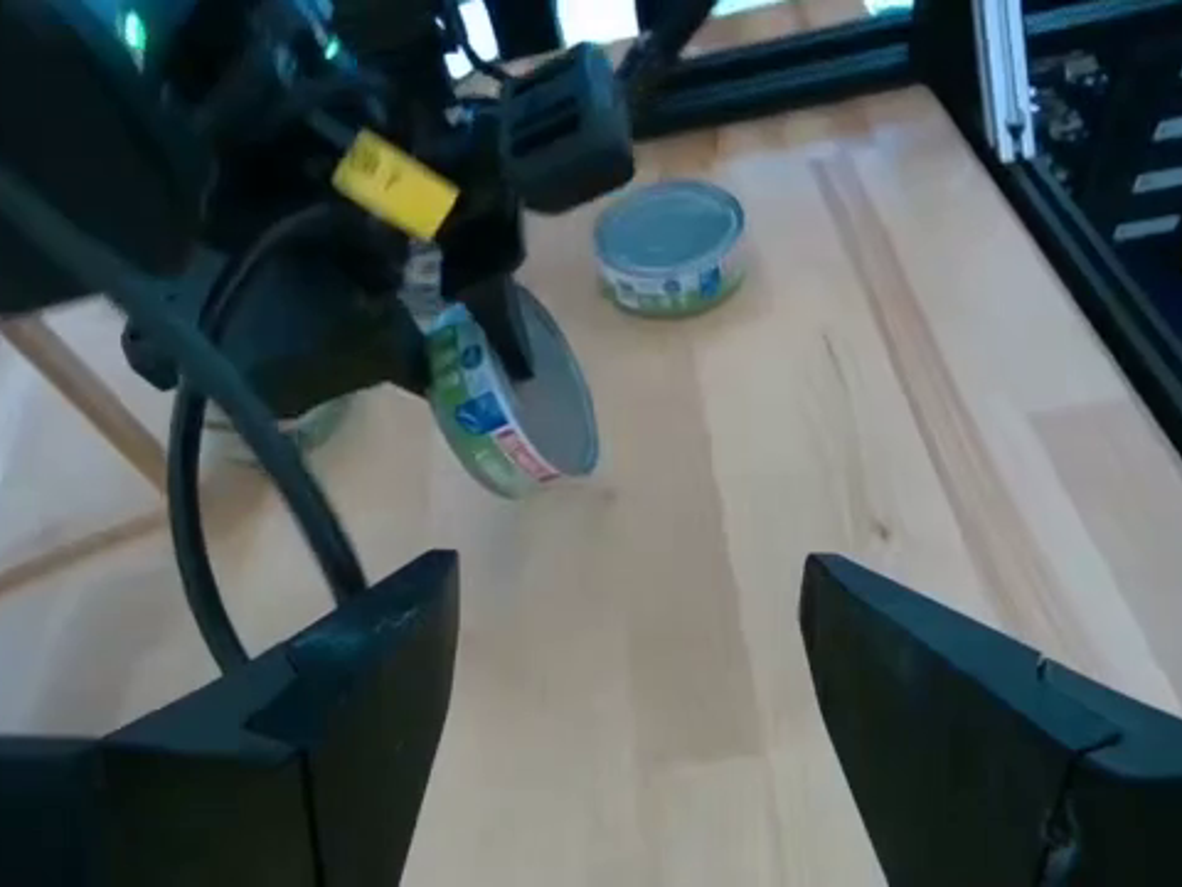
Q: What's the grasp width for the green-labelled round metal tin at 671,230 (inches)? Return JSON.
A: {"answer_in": 3.1}
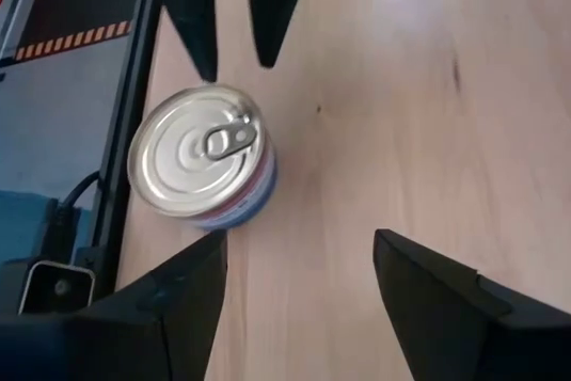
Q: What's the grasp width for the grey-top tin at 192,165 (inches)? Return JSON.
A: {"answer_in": 3.2}
